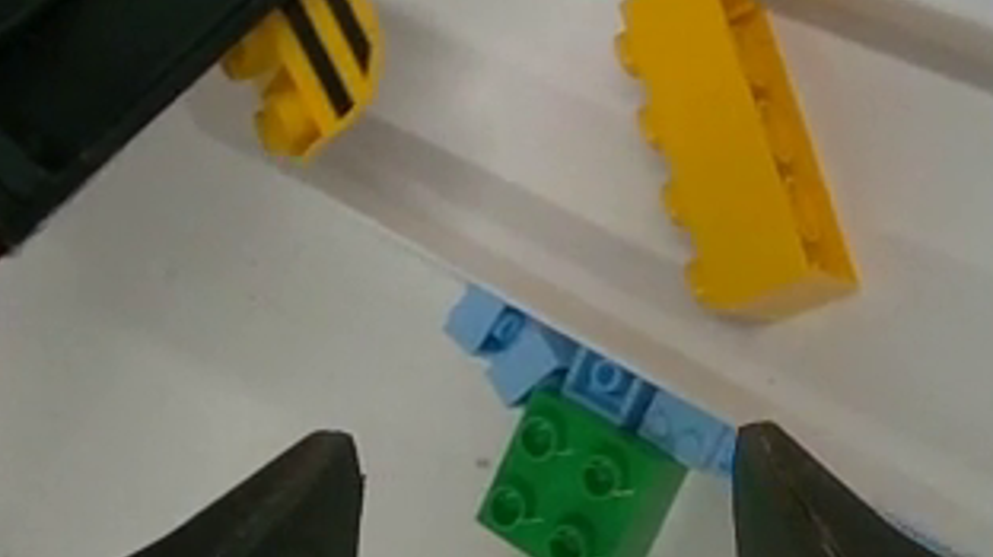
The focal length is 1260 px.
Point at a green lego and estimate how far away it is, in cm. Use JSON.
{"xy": [577, 498], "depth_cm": 25.2}
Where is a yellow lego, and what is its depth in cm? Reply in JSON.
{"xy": [749, 195], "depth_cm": 22.1}
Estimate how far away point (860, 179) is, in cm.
24.6
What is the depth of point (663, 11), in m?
0.233
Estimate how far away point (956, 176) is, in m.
0.237
